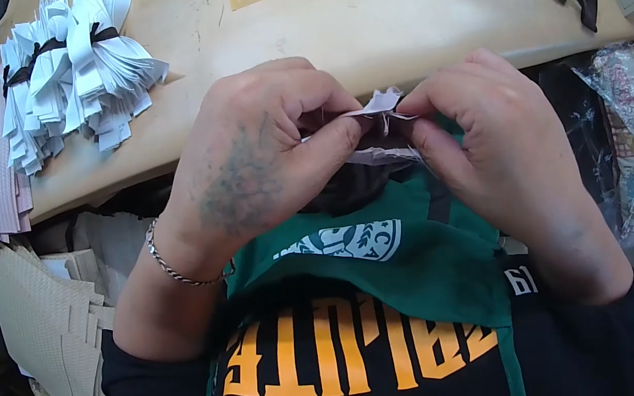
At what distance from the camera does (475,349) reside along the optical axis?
15.7cm

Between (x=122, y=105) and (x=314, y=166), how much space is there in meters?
0.338

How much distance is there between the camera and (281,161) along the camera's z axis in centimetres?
12.9

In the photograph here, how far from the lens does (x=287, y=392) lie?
0.546 ft

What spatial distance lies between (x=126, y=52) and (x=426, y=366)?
0.448 m

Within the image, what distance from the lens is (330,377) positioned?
17.1cm

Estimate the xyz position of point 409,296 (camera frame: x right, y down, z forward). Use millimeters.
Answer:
(54, 59, 176)

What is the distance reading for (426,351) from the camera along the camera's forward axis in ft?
0.575

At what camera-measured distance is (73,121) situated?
0.293 metres

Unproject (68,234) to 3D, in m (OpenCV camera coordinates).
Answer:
(-0.495, 0.088, 0.493)

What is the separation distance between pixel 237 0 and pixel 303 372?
39.0cm

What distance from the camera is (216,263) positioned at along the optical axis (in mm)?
146

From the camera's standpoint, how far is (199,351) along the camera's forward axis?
0.660ft

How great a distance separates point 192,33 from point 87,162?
0.233 meters

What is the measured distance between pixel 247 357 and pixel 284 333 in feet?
0.101

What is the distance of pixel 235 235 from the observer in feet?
0.439

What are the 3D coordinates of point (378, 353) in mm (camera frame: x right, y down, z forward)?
(40, 104, 190)
